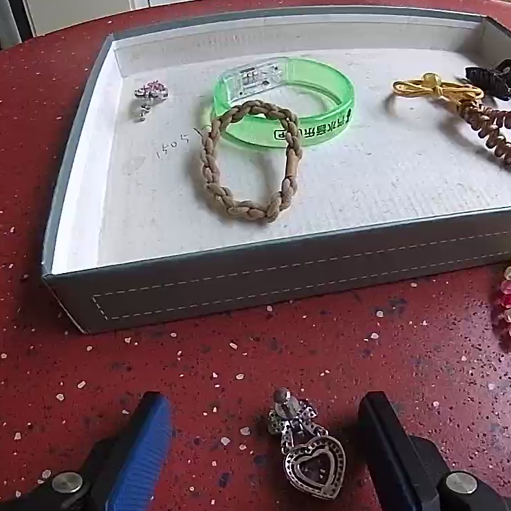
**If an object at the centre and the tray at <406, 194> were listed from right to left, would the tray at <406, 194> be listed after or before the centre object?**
before

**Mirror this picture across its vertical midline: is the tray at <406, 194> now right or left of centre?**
left

